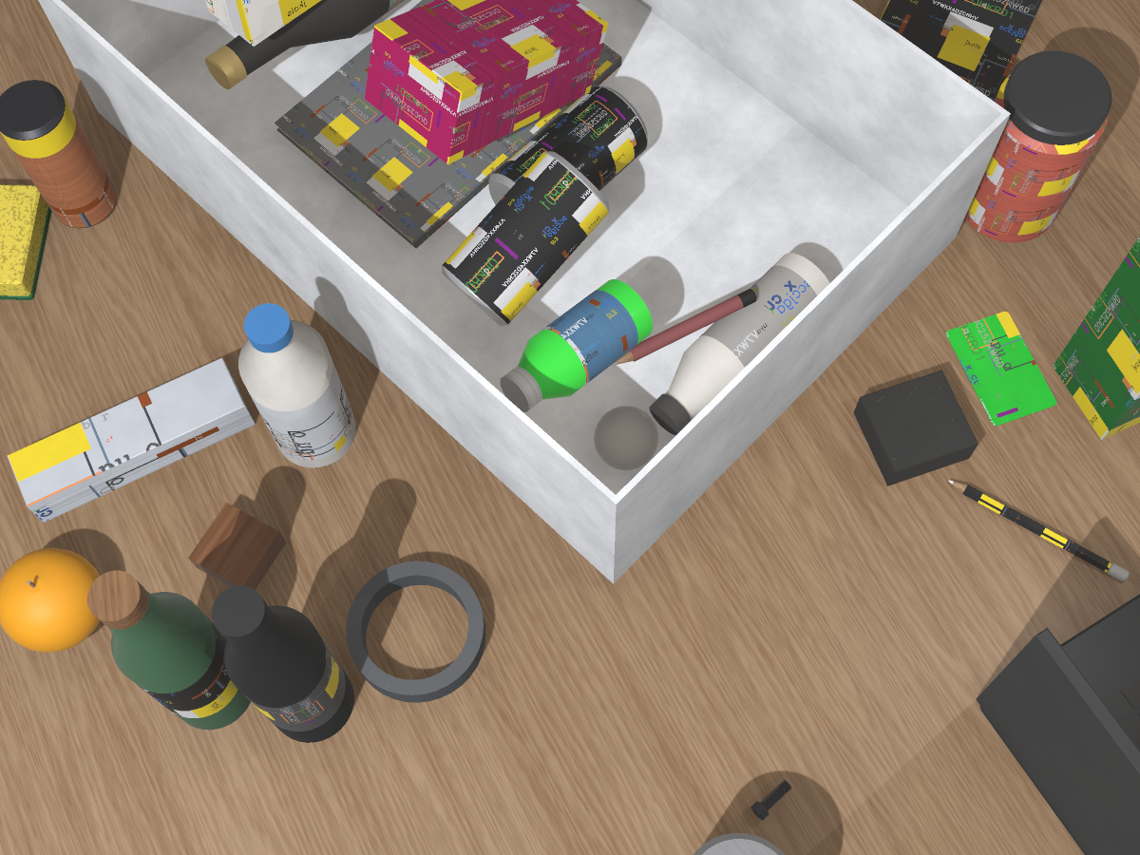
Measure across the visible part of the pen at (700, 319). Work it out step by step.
True size ≈ 12.1 cm
Edges: (611, 364), (755, 293)
Apparent size = sqrt((755 - 611)^2 + (364 - 293)^2) = 161 px
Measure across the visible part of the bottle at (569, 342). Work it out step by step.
True size ≈ 4.8 cm
Edges: (554, 321), (595, 376)
Apparent size = sqrt((595 - 554)^2 + (376 - 321)^2) = 69 px
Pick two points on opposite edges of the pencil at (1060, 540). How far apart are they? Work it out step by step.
True size ≈ 14.2 cm
Edges: (949, 480), (1127, 577)
Apparent size = sqrt((1127 - 949)^2 + (577 - 480)^2) = 203 px
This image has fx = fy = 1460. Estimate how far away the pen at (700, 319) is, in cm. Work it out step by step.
Distance from the camera = focal length * true size / apparent size = 1460 * 12.1 / 161 = 109.7 cm
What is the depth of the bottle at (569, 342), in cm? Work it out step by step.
Distance from the camera = focal length * true size / apparent size = 1460 * 4.8 / 69 = 101.6 cm
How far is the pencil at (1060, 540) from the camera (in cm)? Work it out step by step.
Distance from the camera = focal length * true size / apparent size = 1460 * 14.2 / 203 = 102.1 cm
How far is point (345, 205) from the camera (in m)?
1.19
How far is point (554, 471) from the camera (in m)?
0.96
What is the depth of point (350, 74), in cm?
122.7
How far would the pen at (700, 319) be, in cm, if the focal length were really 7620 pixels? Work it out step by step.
Distance from the camera = focal length * true size / apparent size = 7620 * 12.1 / 161 = 572.7 cm
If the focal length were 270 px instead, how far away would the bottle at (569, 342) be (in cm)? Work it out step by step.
Distance from the camera = focal length * true size / apparent size = 270 * 4.8 / 69 = 18.8 cm
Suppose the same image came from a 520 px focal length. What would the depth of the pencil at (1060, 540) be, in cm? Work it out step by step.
Distance from the camera = focal length * true size / apparent size = 520 * 14.2 / 203 = 36.4 cm
